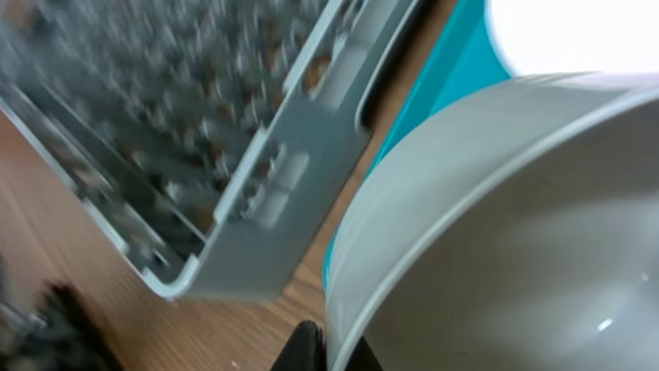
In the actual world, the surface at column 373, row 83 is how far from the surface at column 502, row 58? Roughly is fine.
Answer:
Roughly 9 cm
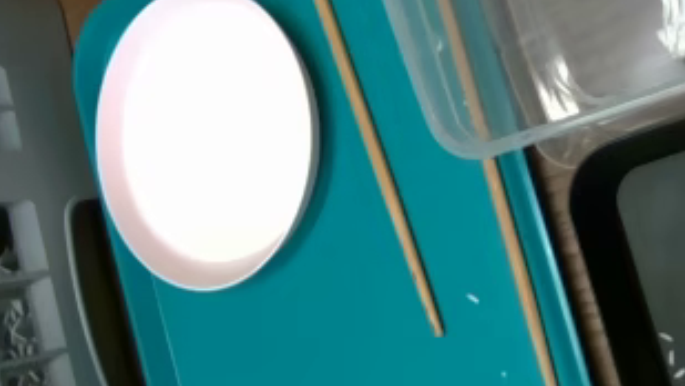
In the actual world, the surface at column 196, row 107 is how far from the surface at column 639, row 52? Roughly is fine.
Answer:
Roughly 28 cm
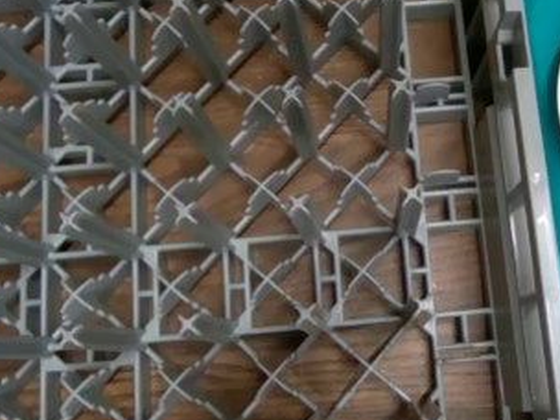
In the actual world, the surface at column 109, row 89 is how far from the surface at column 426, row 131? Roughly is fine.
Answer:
Roughly 19 cm
